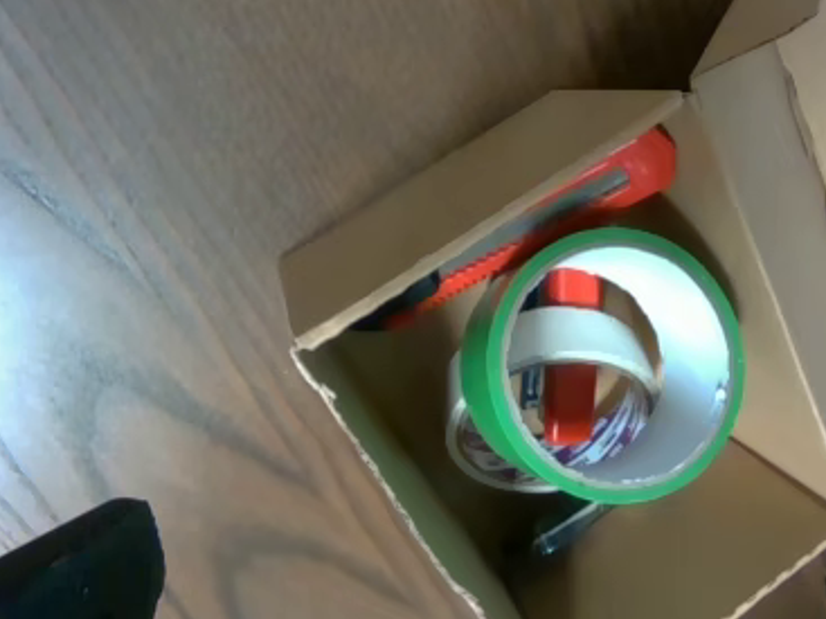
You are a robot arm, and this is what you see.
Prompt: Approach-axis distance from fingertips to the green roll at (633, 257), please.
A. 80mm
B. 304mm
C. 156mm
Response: C. 156mm

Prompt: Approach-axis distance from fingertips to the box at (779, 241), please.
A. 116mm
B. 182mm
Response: B. 182mm

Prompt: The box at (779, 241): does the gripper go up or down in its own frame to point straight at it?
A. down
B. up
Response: A. down

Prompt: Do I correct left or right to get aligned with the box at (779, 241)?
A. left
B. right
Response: B. right

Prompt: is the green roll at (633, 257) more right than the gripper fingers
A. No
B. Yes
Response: B. Yes

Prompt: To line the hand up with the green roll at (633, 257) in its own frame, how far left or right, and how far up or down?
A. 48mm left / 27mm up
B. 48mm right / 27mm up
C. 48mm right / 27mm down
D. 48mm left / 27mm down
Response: C. 48mm right / 27mm down

